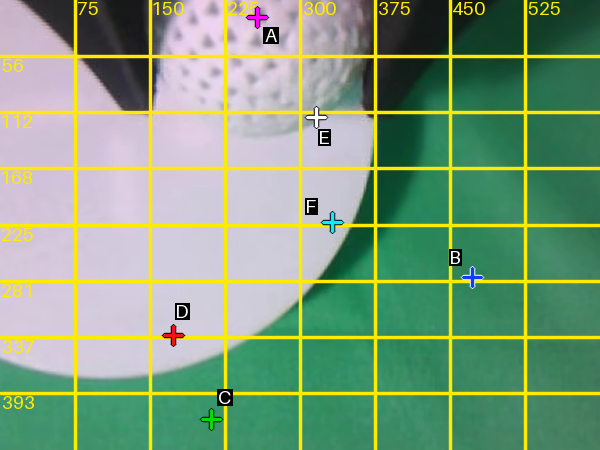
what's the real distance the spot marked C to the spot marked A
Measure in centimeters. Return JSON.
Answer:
{"estimate_cm": 10.4}
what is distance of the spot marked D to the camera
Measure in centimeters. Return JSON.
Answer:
{"estimate_cm": 14.8}
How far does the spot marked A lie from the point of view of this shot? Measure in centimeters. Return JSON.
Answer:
{"estimate_cm": 9.5}
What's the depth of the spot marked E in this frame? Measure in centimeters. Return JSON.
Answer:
{"estimate_cm": 11.0}
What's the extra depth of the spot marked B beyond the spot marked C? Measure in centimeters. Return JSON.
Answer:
{"estimate_cm": 2.5}
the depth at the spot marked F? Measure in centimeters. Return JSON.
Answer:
{"estimate_cm": 15.9}
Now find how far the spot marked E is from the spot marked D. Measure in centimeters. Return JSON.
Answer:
{"estimate_cm": 6.6}
